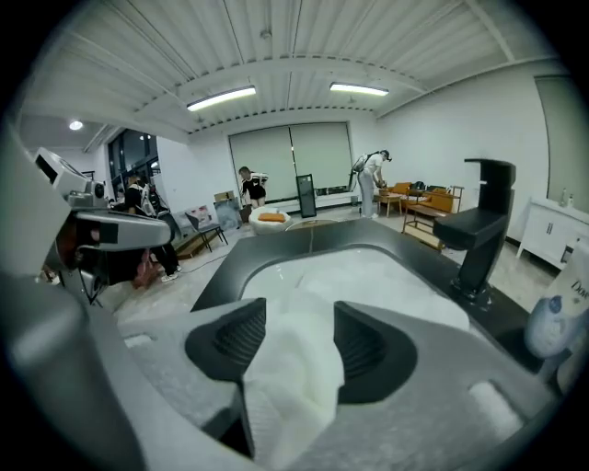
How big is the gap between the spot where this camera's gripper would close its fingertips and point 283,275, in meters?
0.19

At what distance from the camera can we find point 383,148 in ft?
11.83

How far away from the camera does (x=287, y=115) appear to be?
3218mm

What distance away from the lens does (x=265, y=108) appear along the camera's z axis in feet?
9.20

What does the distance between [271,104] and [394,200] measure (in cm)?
363.0

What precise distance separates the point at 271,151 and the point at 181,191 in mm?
3044

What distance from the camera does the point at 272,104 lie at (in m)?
2.69

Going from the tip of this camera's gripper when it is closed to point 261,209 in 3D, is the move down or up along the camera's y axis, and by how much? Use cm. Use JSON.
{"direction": "up", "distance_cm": 54.3}

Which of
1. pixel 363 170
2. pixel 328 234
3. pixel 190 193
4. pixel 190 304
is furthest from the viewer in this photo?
pixel 190 193

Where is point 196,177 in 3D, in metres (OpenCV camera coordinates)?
(-3.029, -1.597, 3.491)

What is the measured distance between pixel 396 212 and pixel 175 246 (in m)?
4.97

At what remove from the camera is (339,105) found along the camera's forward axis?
3.01m

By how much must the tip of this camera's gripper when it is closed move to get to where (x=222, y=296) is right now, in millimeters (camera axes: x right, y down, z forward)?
(-130, 67, 115)

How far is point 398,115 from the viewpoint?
259.7cm

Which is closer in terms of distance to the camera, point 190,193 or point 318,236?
point 318,236

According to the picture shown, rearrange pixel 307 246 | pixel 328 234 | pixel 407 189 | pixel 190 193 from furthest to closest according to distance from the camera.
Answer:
pixel 190 193, pixel 407 189, pixel 328 234, pixel 307 246

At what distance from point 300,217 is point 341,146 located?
8.454ft

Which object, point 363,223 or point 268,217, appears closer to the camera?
point 363,223

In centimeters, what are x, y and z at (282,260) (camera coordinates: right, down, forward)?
(-3.7, 7.1, 31.9)

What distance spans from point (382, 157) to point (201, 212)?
4.62 metres

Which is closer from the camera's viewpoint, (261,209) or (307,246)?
(307,246)

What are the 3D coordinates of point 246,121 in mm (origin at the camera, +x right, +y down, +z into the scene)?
(-1429, -3009, 3162)

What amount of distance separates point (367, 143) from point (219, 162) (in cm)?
446.5

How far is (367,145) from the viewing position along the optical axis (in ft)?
12.03

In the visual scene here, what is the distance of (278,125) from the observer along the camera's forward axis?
11.078ft

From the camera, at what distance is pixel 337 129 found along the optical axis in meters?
3.62

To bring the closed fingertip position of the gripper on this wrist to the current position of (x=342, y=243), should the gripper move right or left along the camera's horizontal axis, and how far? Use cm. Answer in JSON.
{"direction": "right", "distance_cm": 12.3}
